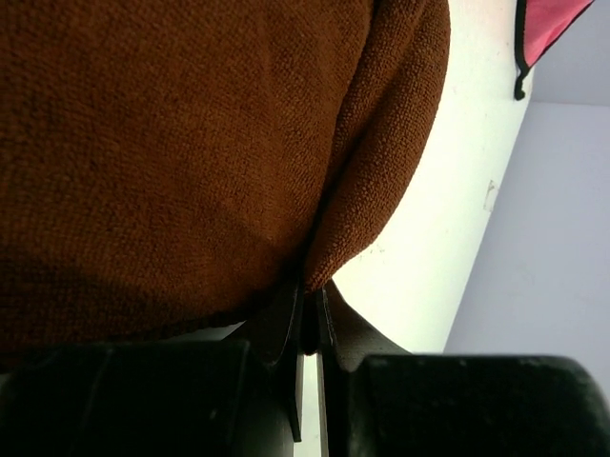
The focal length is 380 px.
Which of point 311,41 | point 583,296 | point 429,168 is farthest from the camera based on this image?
point 583,296

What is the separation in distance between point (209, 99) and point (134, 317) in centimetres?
5.4

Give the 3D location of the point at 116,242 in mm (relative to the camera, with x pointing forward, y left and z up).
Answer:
(76, 40, -2)

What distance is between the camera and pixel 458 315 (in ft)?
2.04

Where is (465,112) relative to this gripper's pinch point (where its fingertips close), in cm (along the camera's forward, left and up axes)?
(17.7, -13.5, 12.5)

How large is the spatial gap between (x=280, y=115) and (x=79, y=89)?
0.06 metres

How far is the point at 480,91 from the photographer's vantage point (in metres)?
0.35

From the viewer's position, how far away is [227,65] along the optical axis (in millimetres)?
88

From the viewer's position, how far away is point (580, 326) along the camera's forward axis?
1.814ft

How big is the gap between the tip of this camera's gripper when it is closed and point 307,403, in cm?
9.3

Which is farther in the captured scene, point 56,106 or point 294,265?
point 294,265

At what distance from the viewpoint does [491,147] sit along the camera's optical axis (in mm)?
469

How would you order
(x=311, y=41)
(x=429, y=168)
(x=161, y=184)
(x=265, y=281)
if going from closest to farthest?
(x=161, y=184)
(x=311, y=41)
(x=265, y=281)
(x=429, y=168)

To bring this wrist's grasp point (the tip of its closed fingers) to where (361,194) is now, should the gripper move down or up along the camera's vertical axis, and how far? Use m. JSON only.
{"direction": "up", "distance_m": 0.032}

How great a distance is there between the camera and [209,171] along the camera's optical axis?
95mm

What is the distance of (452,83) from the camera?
274mm

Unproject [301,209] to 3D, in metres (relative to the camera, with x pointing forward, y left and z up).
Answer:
(0.134, 0.004, 0.009)

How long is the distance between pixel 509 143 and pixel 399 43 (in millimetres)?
543

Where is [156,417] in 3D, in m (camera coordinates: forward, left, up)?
(0.030, 0.013, -0.015)

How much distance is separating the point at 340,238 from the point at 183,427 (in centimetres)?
10.8

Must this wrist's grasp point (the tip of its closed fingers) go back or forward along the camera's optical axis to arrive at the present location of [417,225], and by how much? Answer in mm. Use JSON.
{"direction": "forward", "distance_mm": 142}

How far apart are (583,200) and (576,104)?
198 millimetres

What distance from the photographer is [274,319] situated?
0.308 feet

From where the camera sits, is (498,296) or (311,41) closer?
(311,41)

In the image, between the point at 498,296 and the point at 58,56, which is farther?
the point at 498,296

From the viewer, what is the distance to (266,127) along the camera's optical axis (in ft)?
0.35
